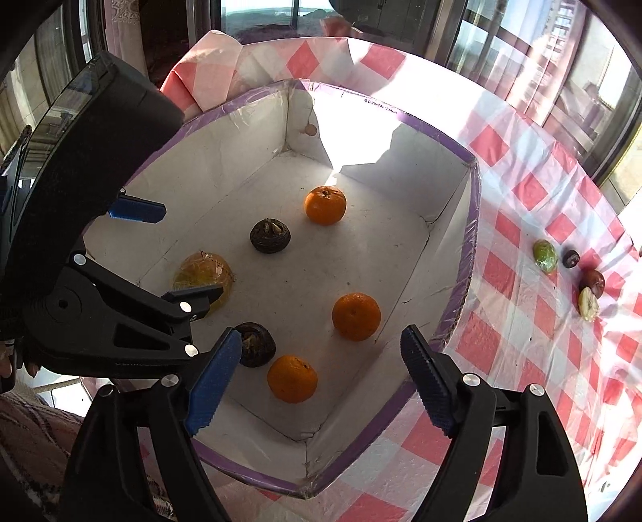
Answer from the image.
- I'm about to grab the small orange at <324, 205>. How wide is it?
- 4.5 cm.
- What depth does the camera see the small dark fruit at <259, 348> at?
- 18.8 cm.
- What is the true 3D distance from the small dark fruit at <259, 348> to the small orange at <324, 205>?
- 15.6 cm.
